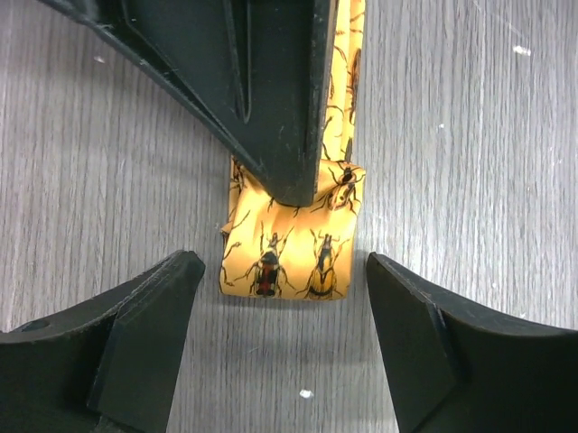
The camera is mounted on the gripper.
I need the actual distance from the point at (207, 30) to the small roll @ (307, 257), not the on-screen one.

around 7.9 centimetres

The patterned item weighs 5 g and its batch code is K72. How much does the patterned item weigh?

The patterned item weighs 5 g.

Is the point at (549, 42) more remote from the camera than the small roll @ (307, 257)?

yes

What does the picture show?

Black gripper fingers surround a small orange item with a dark pattern on a grey surface.

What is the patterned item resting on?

A grey surface

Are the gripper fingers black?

Yes, they are black

